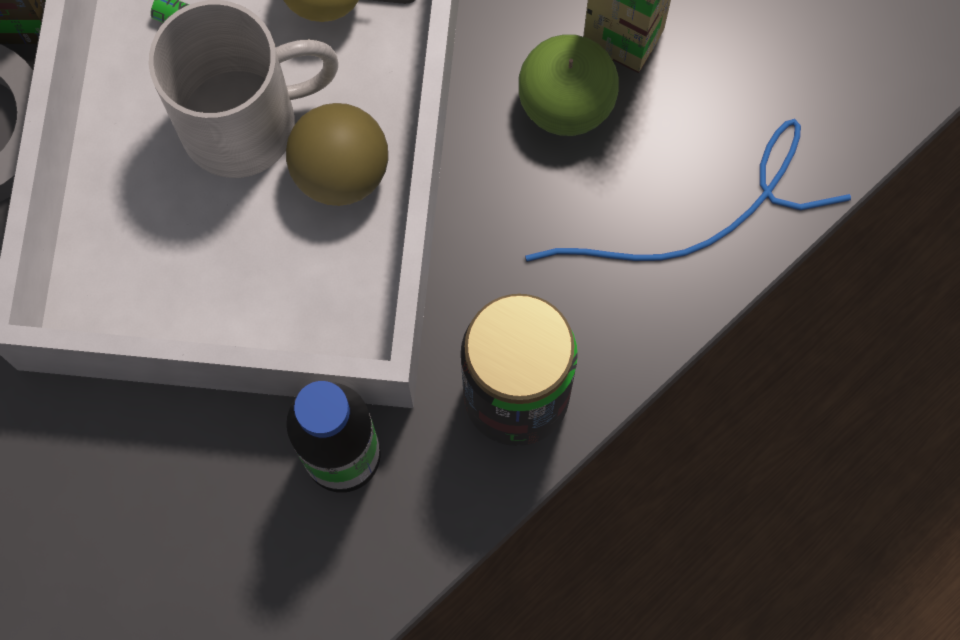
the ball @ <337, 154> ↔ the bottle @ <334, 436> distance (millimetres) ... 203
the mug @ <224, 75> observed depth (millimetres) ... 1191
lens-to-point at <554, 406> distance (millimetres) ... 1044
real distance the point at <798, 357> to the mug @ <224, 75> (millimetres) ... 1063
